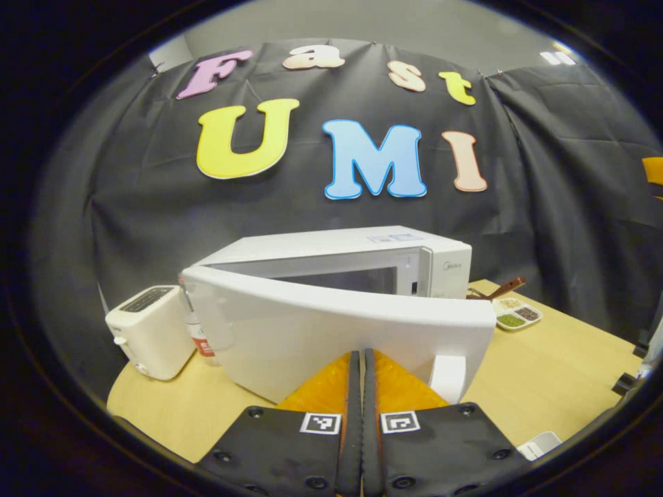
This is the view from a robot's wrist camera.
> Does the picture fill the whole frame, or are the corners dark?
The corners are dark, as the wide fisheye view leaves a black border around the scene.
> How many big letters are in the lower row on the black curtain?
There are three letters in the lower row.
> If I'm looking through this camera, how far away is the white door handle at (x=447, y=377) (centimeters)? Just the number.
10.0
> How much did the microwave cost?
The photo can't tell me that.
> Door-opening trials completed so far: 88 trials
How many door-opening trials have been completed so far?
88 trials
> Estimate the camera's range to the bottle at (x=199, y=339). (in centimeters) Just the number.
36.8
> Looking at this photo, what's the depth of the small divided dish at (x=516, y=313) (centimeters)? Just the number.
43.8
